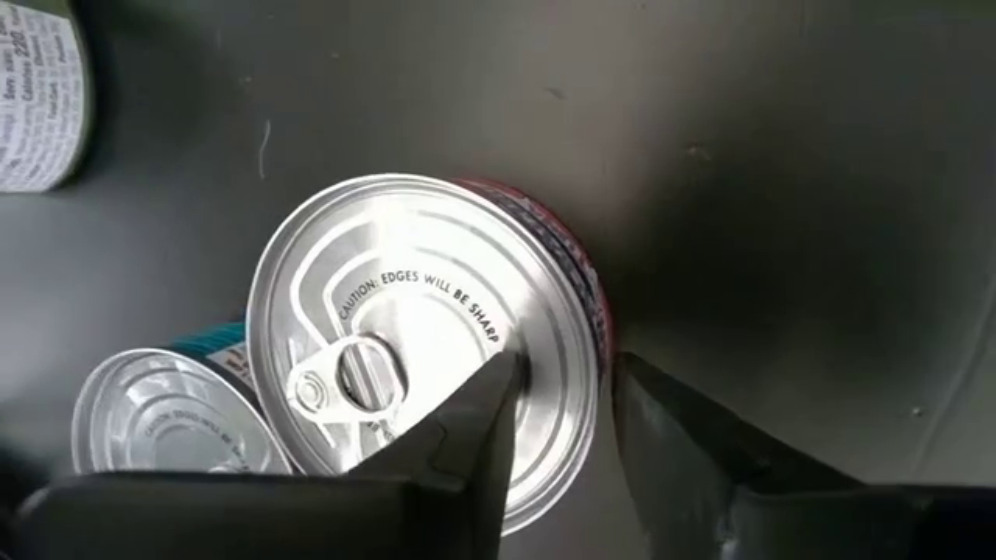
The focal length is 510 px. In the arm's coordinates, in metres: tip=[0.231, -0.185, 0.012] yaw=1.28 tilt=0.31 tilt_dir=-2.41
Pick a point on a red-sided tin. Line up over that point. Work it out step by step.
Red-sided tin: pixel (428, 336)
Where the gripper would land: (549, 372)
Gap right in the image: about -0.023 m
Gap up in the image: about 0.009 m
Image right, in the arm's axes = (cos(yaw), sin(yaw)) = (cos(1.28), sin(1.28)) = (0.287, 0.958)
Image up, in the arm's axes = (-sin(yaw), cos(yaw)) = (-0.958, 0.287)
Move = gap right * image right + gap up * image up = -0.023 * (0.287, 0.958) + 0.009 * (-0.958, 0.287) = (-0.015, -0.019) m
New position = tip + move = (0.231, -0.185) + (-0.015, -0.019) = (0.216, -0.204) m
Length of the move = sqrt((-0.015)^2 + (-0.019)^2) = 0.024 m
Lined up before the move (within 0.02 m)? 0.024 >= 0.02, so no
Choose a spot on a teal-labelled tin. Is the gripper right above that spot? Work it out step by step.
Teal-labelled tin: pixel (171, 413)
Where the gripper would land: (549, 372)
Gap right in the image: about -0.094 m
Gap up in the image: about -0.016 m
Image right, in the arm's axes = (cos(yaw), sin(yaw)) = (cos(1.28), sin(1.28)) = (0.287, 0.958)
Image up, in the arm's axes = (-sin(yaw), cos(yaw)) = (-0.958, 0.287)
Move = gap right * image right + gap up * image up = -0.094 * (0.287, 0.958) + (-0.016) * (-0.958, 0.287) = (-0.012, -0.095) m
New position = tip + move = (0.231, -0.185) + (-0.012, -0.095) = (0.219, -0.280) m
Length of the move = sqrt((-0.012)^2 + (-0.095)^2) = 0.096 m
Lined up (within 0.02 m)? 0.096 >= 0.02, so no
